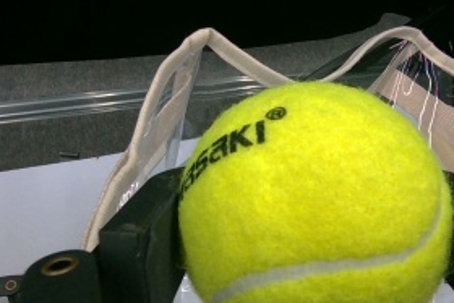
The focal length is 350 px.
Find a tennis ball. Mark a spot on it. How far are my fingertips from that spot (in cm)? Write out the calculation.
Where the fingertips would meet: at (304, 190), depth ≈ 11.2 cm
Tennis ball: at (316, 208), depth ≈ 6.3 cm
Ahead = object depth − fingertip depth = 6.3 − 11.2 = -4.9 cm
Right of the fingertips ≈ -0.2 cm
Down from the fingertips ≈ 0.0 cm
Total distance = √(ahead² + right² + down²) = √((-4.9)² + (-0.2)² + 0.0²) = 4.9 cm
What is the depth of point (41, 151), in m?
1.119
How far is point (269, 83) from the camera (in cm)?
20.2
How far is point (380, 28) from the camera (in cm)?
143.2
